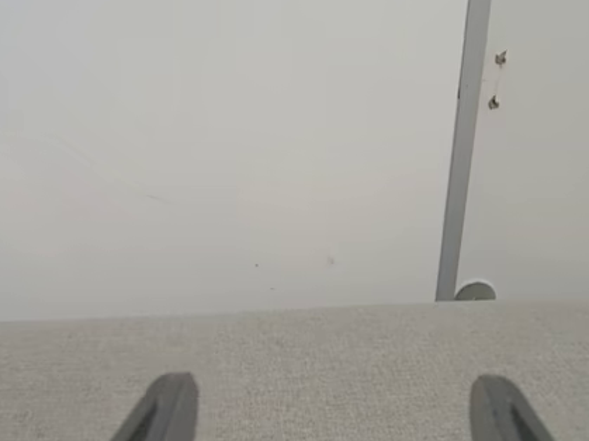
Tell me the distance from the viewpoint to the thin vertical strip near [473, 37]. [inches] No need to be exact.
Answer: 22
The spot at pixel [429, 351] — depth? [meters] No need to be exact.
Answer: 0.37
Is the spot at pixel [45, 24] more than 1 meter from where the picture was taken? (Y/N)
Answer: N
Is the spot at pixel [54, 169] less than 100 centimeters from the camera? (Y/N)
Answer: Y
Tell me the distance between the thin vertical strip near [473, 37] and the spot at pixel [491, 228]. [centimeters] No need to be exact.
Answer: 19
